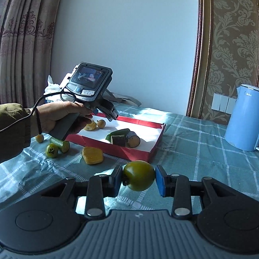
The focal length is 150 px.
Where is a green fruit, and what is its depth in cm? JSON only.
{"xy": [139, 176], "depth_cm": 12.6}
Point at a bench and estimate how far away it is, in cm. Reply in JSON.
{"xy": [219, 159], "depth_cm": 37.8}
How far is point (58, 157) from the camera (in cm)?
31.9
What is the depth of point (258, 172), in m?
0.317
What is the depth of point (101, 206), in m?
0.060
